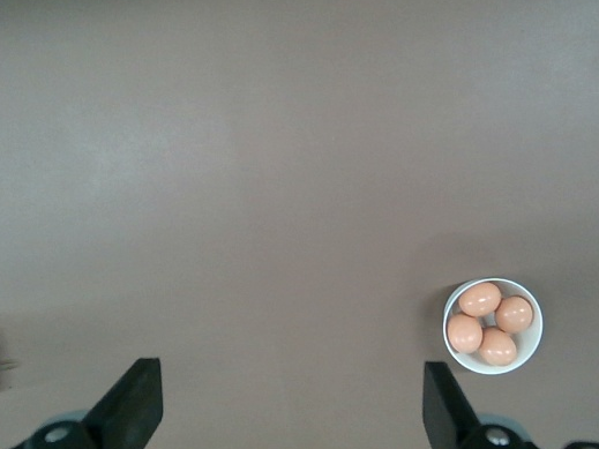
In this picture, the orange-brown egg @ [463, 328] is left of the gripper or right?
Looks like right.
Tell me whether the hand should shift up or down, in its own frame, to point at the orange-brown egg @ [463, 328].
It's down in the gripper's frame.
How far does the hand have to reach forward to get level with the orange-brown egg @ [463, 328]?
Roughly 353 mm.
